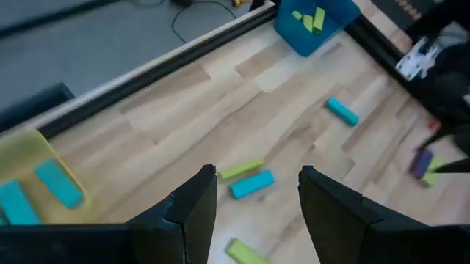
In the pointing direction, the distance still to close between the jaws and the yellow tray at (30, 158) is 200 mm.
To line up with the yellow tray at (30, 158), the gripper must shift left.
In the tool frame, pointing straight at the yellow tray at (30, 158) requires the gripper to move down.
